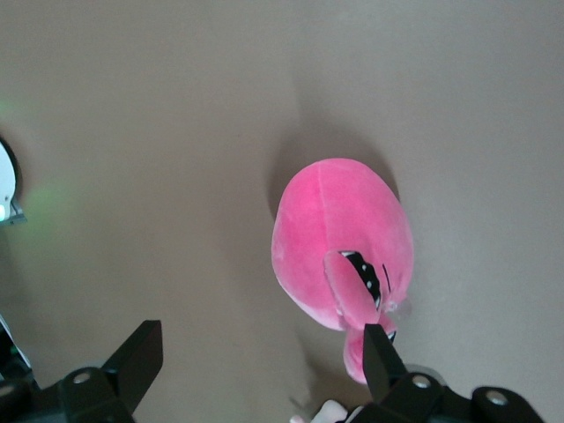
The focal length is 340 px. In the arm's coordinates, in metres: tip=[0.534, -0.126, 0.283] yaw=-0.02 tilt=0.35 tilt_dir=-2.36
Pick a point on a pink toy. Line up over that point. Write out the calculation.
Pink toy: at (339, 239)
Where the gripper would land: (314, 230)
Gap right in the picture ≈ 0.023 m
Gap up in the picture ≈ -0.003 m
Picture right, in the arm's axes = (cos(yaw), sin(yaw)) = (cos(-0.02), sin(-0.02)) = (1.000, -0.020)
Picture up, in the arm's axes = (-sin(yaw), cos(yaw)) = (0.020, 1.000)
Move = gap right × picture right + gap up × picture up = 0.023 × (1.000, -0.020) + (-0.003) × (0.020, 1.000) = (0.023, -0.003) m
New position = tip + move = (0.534, -0.126) + (0.023, -0.003) = (0.557, -0.129) m
Distance to move = √(0.023² + (-0.003)²) = 0.023 m
Lined up already (within 0.02 m)? 0.023 ≥ 0.02, so no
